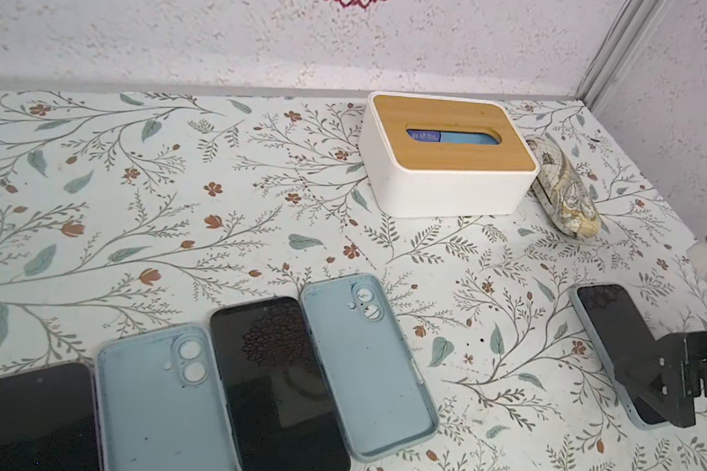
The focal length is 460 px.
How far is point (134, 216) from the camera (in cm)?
39.5
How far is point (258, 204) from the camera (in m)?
0.441
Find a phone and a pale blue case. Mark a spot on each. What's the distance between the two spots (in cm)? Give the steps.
Phone: pixel (295, 459), depth: about 31.8 cm
Pale blue case: pixel (377, 385), depth: about 37.0 cm
Difference in the image plane: about 6.4 cm
Depth difference = 37.0 - 31.8 = 5.2 cm
Distance = sqrt(difference in the image plane^2 + depth difference^2) = sqrt(6.4^2 + 5.2^2) = 8.2 cm
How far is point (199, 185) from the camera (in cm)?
43.2
